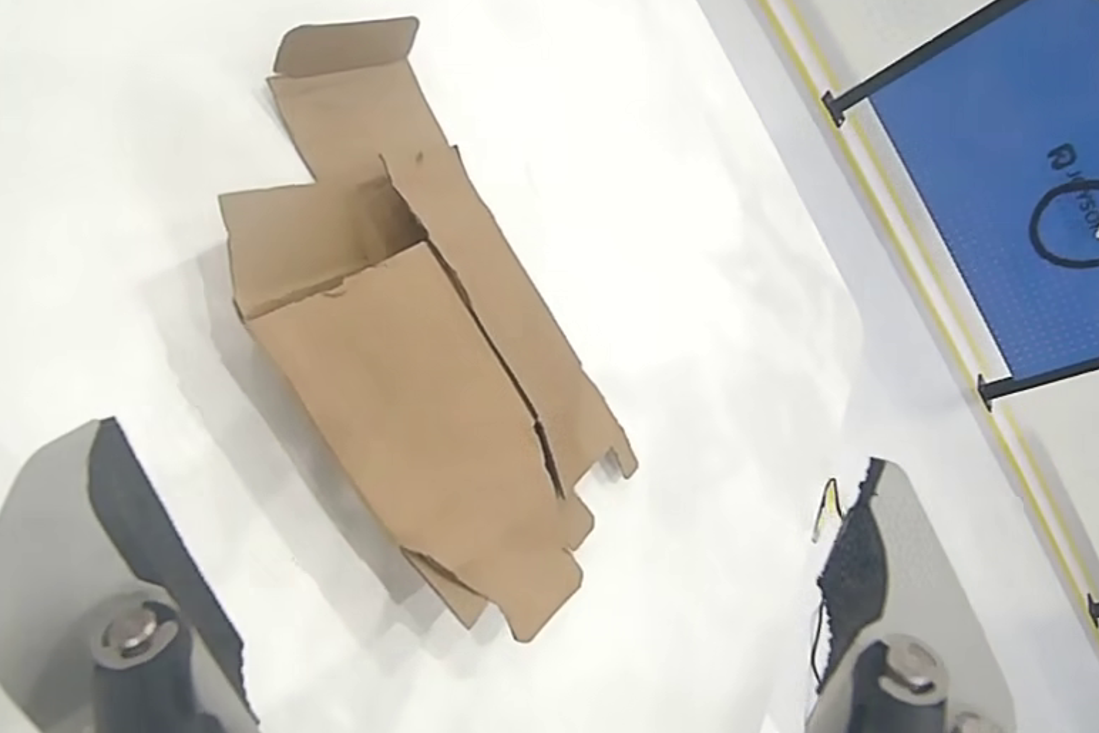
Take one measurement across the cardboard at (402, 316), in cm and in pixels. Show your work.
Physical span ≈ 22.5 cm
Edge pixels: (275, 64), (552, 613)
Span in the image = √((552 − 275)² + (613 − 64)²) = 615 px
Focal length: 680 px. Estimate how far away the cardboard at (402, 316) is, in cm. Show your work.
Distance = focal length × physical span / span in the image = 680 × 22.5 / 615 = 24.9 cm
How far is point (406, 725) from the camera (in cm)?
22.8
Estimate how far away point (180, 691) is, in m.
0.073
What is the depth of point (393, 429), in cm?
21.8
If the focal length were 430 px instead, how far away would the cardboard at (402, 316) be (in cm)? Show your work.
Distance = focal length × physical span / span in the image = 430 × 22.5 / 615 = 15.7 cm
